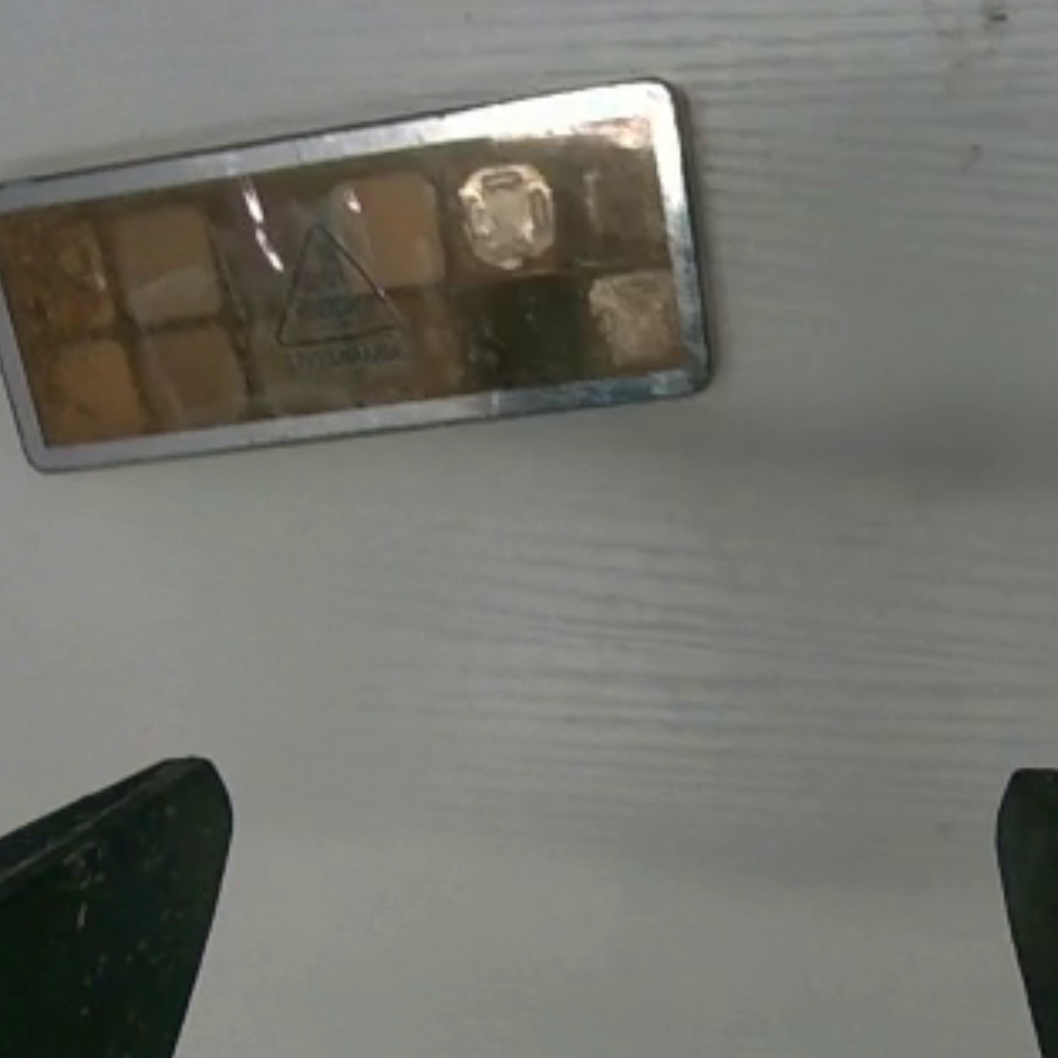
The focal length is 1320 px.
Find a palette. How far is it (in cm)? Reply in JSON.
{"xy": [466, 264], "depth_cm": 22.2}
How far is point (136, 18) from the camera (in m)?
0.224
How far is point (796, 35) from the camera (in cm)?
21.3
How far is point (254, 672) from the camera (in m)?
0.261
